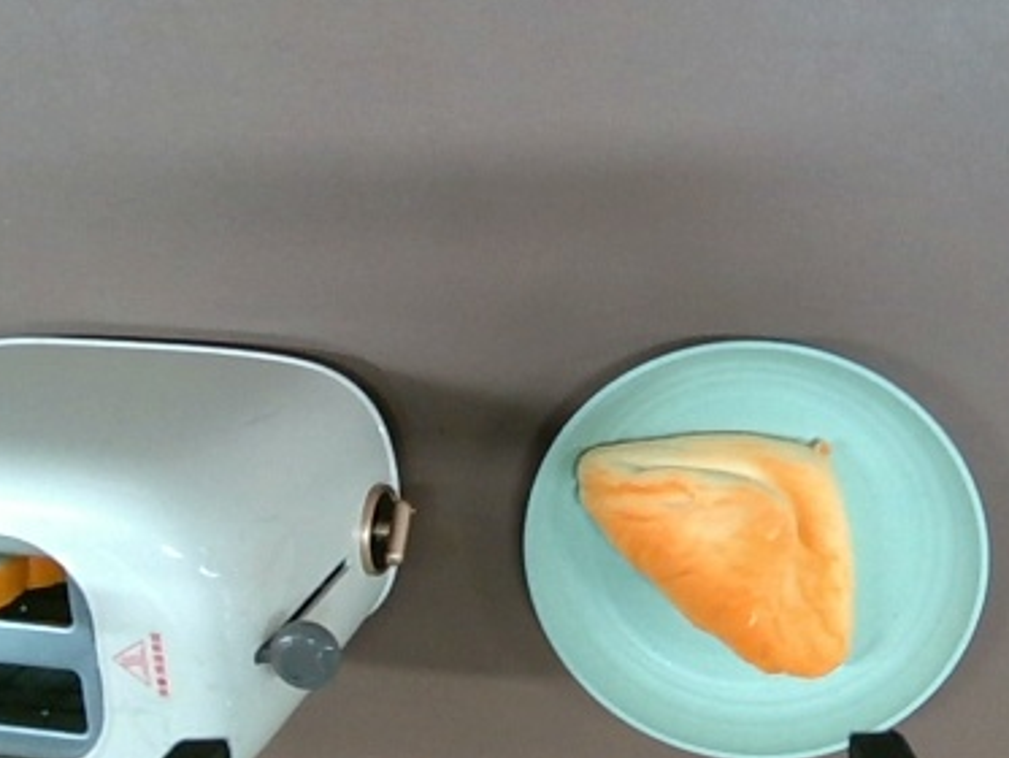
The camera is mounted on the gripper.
[request] Let me know whether the bread slice at column 729, row 521 exceeds 13 centimetres in width.
[reply] No.
[request] dist the bread slice at column 729, row 521 to the toaster at column 206, row 485?
[reply] ~19.9 centimetres.
